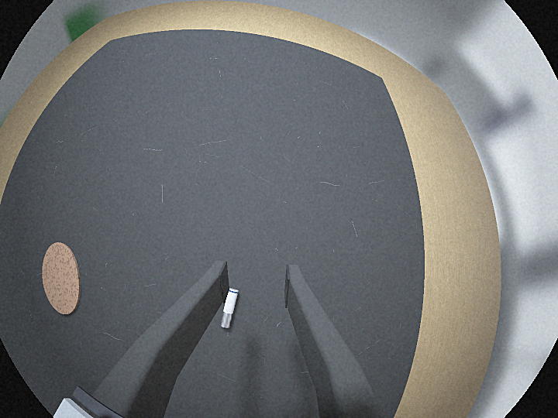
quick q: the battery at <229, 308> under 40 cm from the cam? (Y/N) Y.
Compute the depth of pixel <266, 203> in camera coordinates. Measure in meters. It's about 0.230 m away.
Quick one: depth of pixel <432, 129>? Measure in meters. Roughly 1.769 m.
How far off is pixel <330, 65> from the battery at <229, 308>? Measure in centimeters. My estimate is 54.9 cm.
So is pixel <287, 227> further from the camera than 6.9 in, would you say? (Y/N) Y.
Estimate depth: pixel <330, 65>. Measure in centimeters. Its depth is about 38.3 cm.
